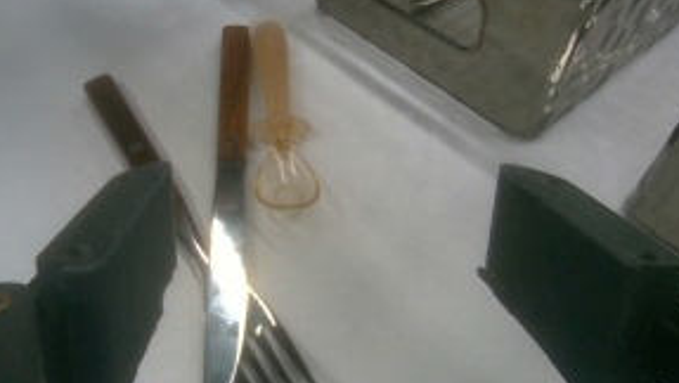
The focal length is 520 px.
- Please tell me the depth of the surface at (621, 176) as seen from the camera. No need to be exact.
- 9 inches
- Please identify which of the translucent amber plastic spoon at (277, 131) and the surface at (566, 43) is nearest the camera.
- The surface at (566, 43)
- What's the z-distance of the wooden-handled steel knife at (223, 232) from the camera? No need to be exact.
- 8 inches
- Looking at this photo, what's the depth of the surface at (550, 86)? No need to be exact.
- 8 inches
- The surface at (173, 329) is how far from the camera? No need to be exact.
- 7 inches
